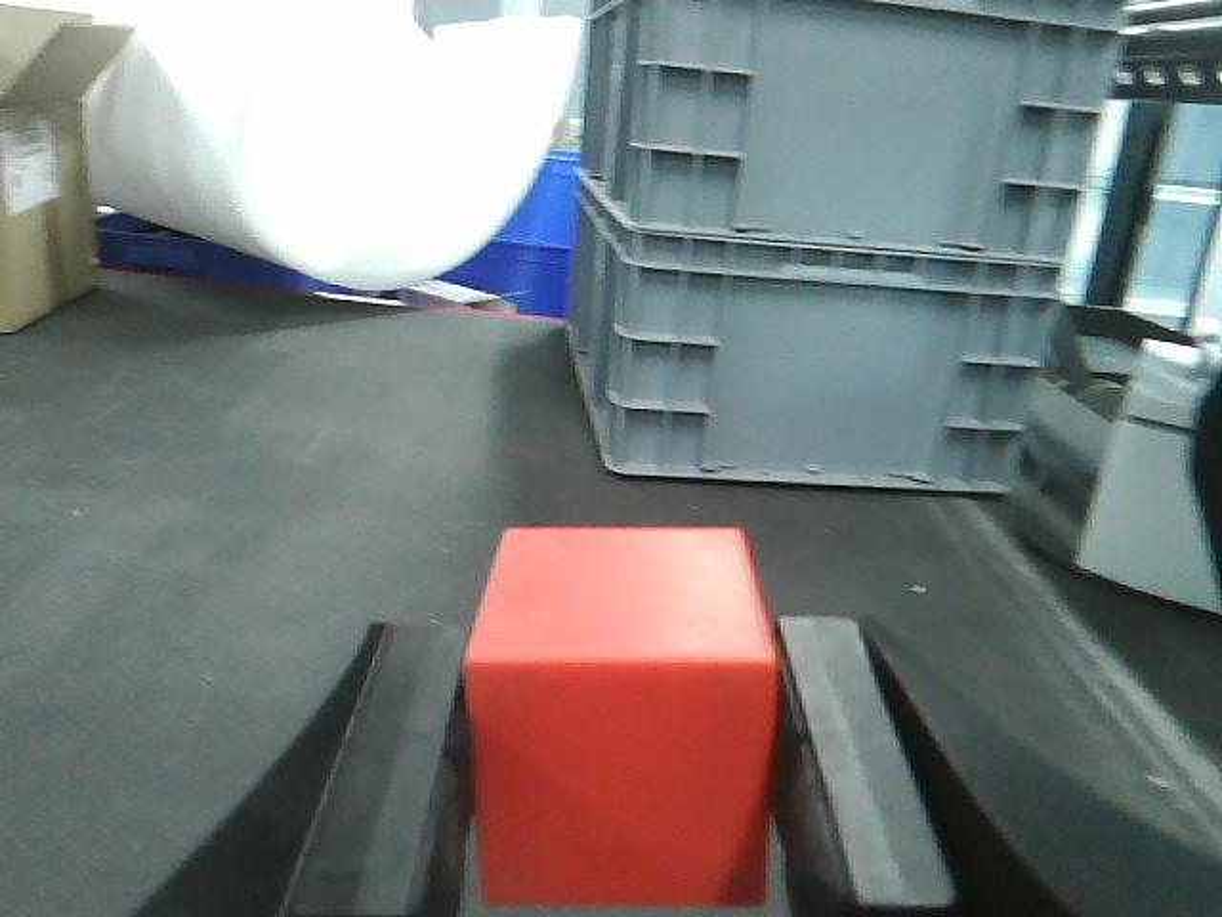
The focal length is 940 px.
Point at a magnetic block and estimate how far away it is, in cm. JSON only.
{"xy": [621, 717], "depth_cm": 9.9}
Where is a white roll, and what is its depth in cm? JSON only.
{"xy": [323, 151], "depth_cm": 118.0}
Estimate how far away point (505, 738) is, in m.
0.100
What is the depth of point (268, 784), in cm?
8.3
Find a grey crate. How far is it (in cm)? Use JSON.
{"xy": [846, 256], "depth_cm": 81.7}
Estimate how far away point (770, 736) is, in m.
0.100
